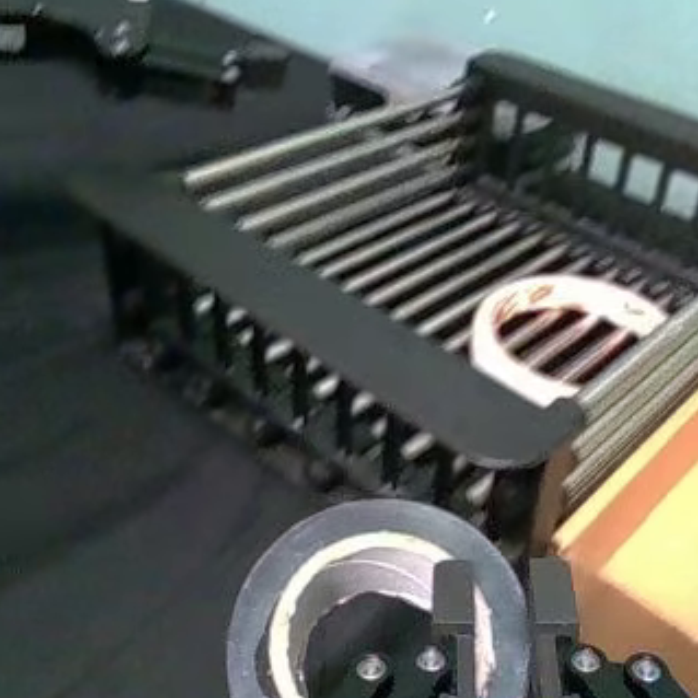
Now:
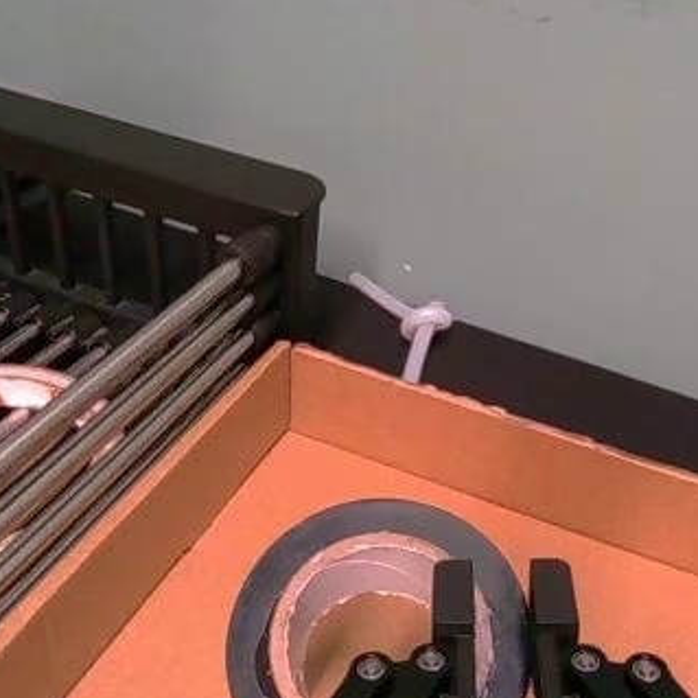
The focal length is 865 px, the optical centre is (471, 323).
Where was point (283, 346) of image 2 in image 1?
out of view
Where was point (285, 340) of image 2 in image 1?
out of view
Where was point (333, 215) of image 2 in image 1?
out of view
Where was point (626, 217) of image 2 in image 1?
out of view
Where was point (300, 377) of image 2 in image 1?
out of view
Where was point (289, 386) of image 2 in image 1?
out of view
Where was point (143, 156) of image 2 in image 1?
out of view
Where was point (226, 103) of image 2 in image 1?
out of view
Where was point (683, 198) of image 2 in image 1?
out of view
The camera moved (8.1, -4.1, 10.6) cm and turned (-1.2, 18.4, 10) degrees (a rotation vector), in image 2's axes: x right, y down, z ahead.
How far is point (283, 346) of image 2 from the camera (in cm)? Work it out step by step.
Match in image 1: out of view, so can't triangulate
Depth by eye ≈ 30.1 cm
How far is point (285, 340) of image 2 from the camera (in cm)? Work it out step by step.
Match in image 1: out of view, so can't triangulate
Depth by eye ≈ 31.2 cm
